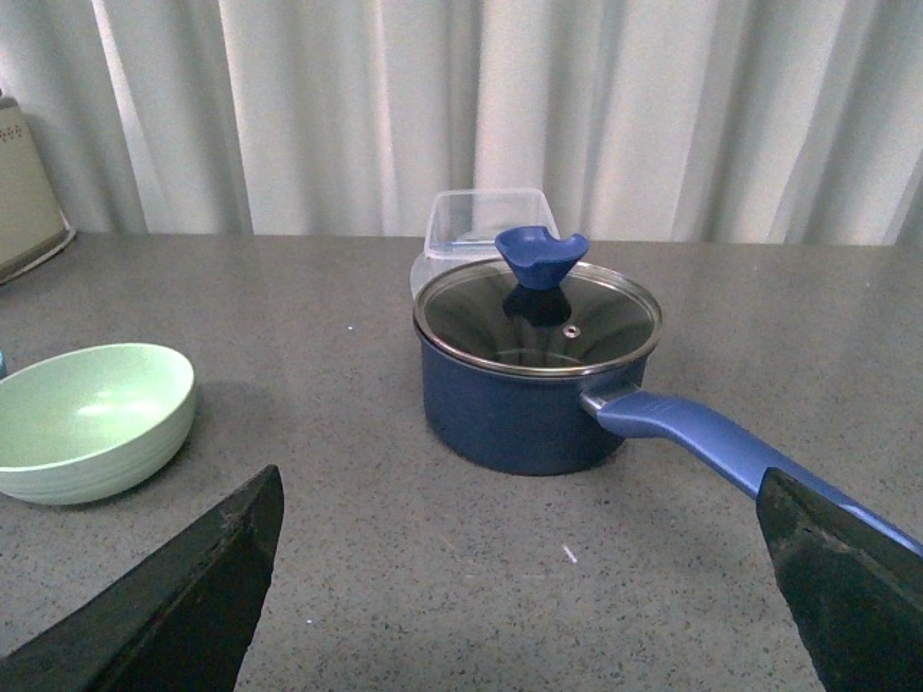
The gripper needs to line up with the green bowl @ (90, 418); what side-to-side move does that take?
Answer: Left by 274 millimetres
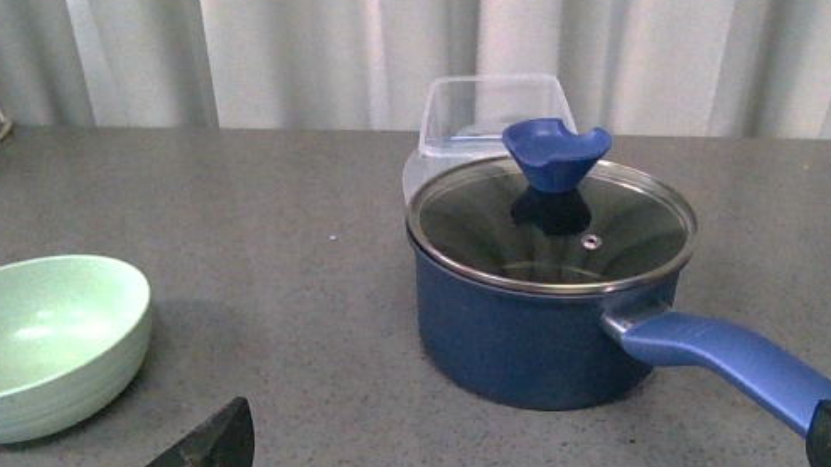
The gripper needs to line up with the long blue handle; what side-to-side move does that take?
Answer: Right by 111 millimetres
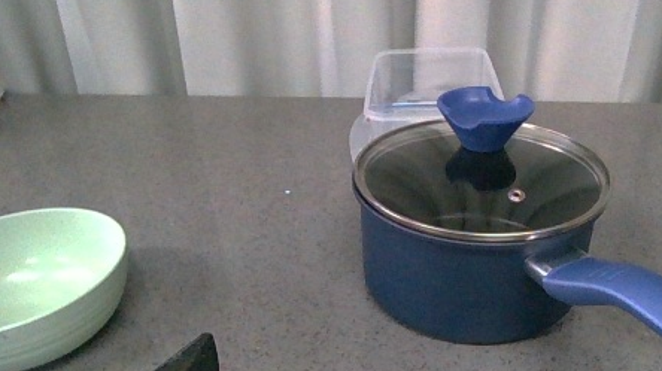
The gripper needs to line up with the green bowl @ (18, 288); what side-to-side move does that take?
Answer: Left by 273 millimetres
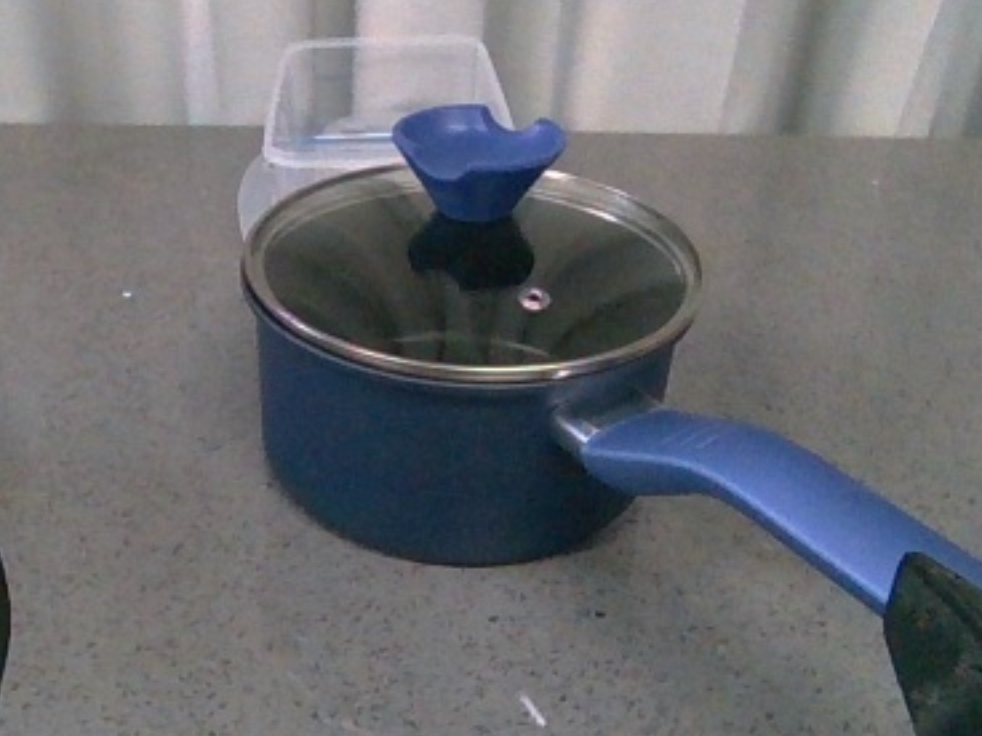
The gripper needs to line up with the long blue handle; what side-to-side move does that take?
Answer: Right by 107 millimetres
